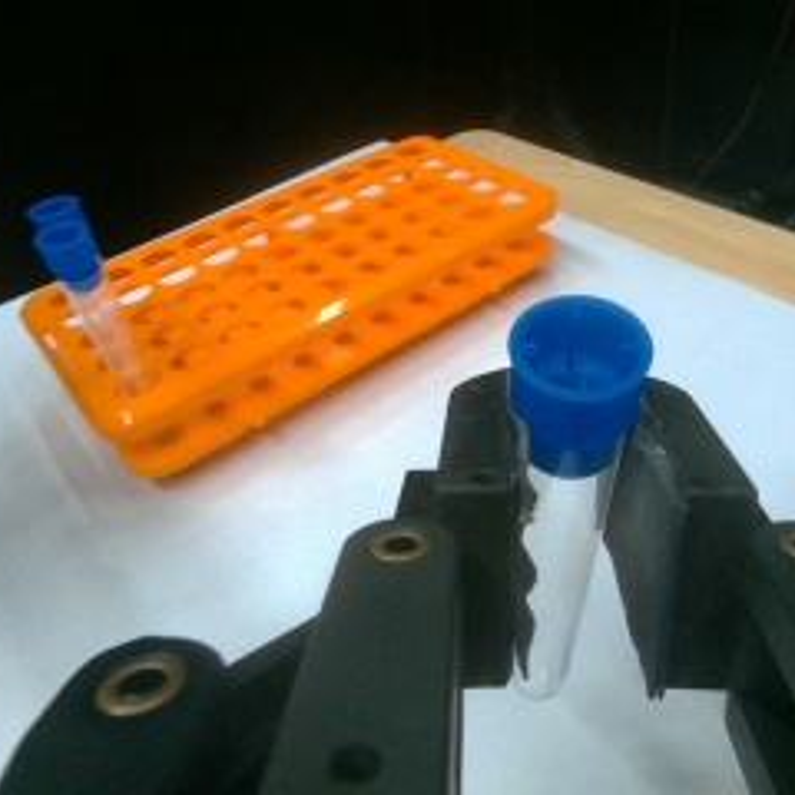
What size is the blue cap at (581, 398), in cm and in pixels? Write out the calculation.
True size ≈ 1.9 cm
Edge pixels: (581, 296), (581, 475)
Size in pixels = 475 - 296 = 179 px
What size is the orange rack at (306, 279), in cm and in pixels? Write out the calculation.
True size ≈ 23.8 cm
Edge pixels: (73, 398), (518, 176)
Size in pixels = sqrt((518 - 73)^2 + (398 - 176)^2) = 497 px
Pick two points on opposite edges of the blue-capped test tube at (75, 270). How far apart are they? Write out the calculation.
True size ≈ 7.4 cm
Edge pixels: (46, 199), (126, 392)
Size in pixels = sqrt((126 - 46)^2 + (392 - 199)^2) = 209 px
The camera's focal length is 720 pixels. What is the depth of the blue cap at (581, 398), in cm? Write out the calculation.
Depth = focal length * true size / size in pixels = 720 * 1.9 / 179 = 7.6 cm
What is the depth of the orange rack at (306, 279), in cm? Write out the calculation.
Depth = focal length * true size / size in pixels = 720 * 23.8 / 497 = 34.5 cm
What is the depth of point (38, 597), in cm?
26.8
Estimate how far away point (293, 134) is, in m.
1.147
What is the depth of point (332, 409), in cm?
33.3
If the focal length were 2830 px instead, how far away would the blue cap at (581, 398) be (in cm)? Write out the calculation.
Depth = focal length * true size / size in pixels = 2830 * 1.9 / 179 = 30.0 cm
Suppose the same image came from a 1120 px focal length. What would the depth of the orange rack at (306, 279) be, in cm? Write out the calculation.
Depth = focal length * true size / size in pixels = 1120 * 23.8 / 497 = 53.6 cm
